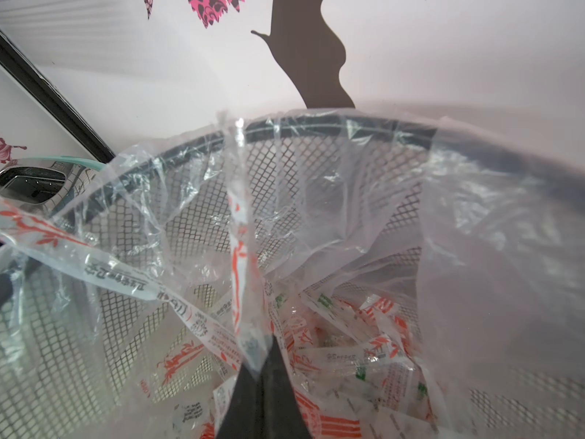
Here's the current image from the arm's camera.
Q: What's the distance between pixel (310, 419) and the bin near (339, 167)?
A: Just about 4.9 inches.
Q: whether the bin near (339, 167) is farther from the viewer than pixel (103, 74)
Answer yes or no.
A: No
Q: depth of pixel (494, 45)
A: I'd say 6.2 inches.
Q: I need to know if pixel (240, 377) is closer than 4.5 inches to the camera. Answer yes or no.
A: Yes
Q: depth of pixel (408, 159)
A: Maybe 4.2 inches.
